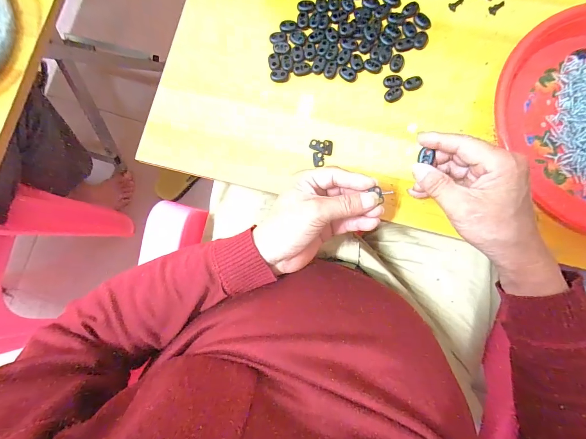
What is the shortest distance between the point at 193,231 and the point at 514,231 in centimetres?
33.6

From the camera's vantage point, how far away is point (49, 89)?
1.954 feet

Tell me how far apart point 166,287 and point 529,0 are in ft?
1.733

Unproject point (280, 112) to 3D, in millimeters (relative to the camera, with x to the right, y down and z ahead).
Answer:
(-15, -133, 360)

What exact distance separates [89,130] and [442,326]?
87.7 centimetres

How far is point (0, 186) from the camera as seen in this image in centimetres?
52.7

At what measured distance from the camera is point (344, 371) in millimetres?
228

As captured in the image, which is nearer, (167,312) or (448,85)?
(167,312)

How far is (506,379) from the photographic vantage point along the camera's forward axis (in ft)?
1.020

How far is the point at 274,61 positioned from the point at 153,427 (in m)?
0.372

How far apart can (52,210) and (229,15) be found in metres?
0.593

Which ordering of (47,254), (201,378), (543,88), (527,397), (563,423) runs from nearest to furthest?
1. (201,378)
2. (563,423)
3. (527,397)
4. (543,88)
5. (47,254)

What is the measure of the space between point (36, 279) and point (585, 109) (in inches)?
52.65

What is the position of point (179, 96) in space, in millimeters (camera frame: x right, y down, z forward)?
(-136, -147, 346)

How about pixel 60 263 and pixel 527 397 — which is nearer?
pixel 527 397

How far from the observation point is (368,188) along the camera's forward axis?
281 mm

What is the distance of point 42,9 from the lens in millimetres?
407

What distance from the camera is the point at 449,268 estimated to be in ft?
1.198

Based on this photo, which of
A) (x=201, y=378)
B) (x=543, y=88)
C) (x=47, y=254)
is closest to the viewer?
(x=201, y=378)

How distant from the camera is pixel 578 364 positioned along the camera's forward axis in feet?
0.813

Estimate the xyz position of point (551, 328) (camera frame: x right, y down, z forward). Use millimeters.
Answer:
(237, 100, 266)

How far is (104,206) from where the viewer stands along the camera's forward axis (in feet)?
2.888

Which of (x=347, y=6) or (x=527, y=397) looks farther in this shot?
(x=347, y=6)
